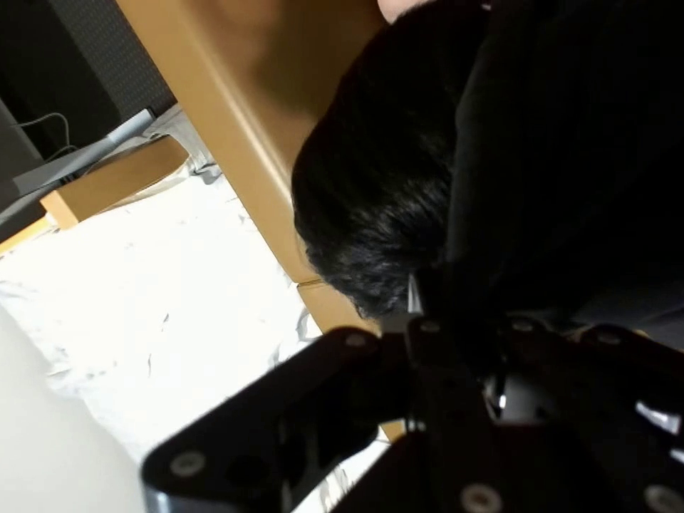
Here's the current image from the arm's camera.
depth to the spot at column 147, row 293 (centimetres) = 147.1
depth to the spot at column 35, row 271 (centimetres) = 174.4
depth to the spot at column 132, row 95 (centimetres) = 209.3
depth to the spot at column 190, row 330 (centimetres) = 147.5
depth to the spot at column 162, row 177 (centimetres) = 99.5
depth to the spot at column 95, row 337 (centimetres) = 180.2
